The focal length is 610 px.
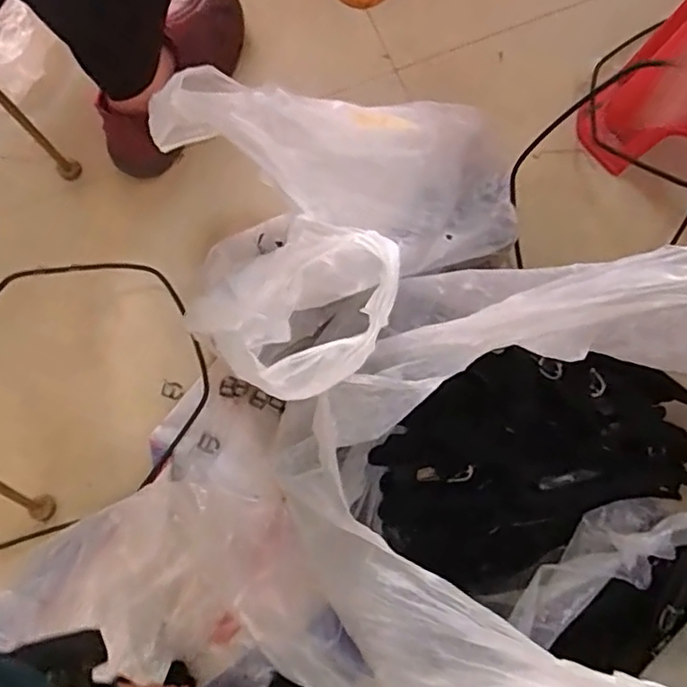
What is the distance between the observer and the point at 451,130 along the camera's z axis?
1.655 feet

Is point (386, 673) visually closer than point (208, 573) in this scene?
Yes

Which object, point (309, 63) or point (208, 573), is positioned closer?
point (208, 573)

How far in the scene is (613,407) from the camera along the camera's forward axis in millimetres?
468

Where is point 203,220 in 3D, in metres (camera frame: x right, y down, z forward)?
(-0.155, -0.136, 0.673)

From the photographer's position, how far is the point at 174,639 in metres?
0.569

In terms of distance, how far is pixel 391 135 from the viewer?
0.461 meters

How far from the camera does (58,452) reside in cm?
60.9

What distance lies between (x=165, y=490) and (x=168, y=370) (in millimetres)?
140

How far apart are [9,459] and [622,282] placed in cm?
59.4

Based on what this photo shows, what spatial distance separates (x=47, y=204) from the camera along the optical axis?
678 mm

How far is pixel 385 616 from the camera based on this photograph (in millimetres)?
277

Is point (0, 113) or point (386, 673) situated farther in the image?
point (0, 113)

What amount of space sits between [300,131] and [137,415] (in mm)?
335

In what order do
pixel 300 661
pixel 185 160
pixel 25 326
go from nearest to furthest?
pixel 300 661, pixel 25 326, pixel 185 160

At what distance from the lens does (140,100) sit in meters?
0.580

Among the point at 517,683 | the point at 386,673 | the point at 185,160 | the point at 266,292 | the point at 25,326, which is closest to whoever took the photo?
the point at 517,683

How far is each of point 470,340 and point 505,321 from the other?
0.033 meters

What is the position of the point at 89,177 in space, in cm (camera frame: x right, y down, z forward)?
(-28.5, -18.6, 68.2)

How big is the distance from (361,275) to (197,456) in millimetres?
302

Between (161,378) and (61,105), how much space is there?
34.1cm

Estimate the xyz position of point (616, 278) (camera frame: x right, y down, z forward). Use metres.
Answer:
(0.104, -0.025, 0.231)

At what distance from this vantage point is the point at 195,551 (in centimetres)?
54.3
